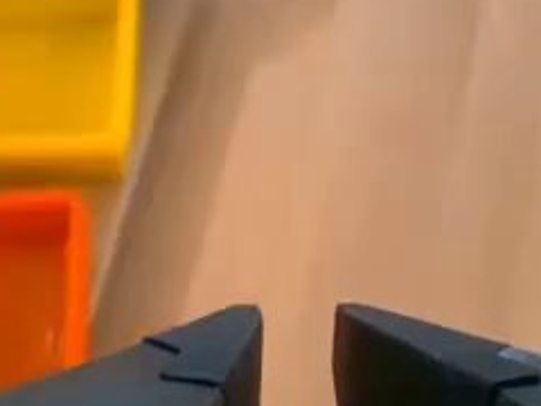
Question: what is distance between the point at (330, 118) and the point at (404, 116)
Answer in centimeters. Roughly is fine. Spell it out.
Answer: Five centimetres

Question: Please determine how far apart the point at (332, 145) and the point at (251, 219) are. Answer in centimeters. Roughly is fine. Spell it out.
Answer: Seven centimetres

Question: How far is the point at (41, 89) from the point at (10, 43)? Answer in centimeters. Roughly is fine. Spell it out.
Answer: Four centimetres

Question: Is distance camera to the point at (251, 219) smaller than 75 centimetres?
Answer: Yes

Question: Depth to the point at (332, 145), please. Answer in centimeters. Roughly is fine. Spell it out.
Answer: Forty-eight centimetres

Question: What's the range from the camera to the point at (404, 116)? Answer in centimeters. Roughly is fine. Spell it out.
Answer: Forty-eight centimetres

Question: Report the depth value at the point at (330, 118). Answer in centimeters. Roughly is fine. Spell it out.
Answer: Forty-eight centimetres

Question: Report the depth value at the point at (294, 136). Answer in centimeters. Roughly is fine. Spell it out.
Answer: Forty-eight centimetres

